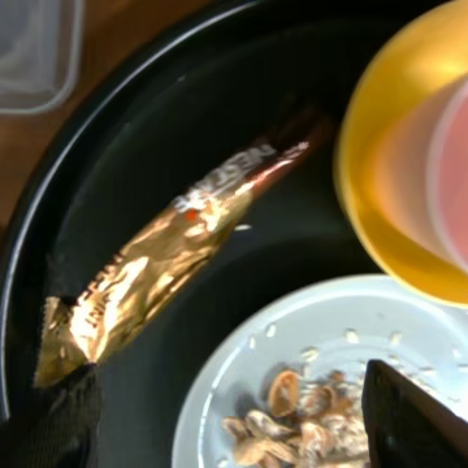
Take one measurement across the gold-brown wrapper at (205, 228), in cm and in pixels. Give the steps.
Real span ≈ 17.6 cm
Endpoints: (39, 358), (332, 129)
Span in the image = sqrt((332 - 39)^2 + (358 - 129)^2) = 372 px
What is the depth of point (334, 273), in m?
0.214
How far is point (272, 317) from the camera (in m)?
0.199
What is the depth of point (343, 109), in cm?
20.3
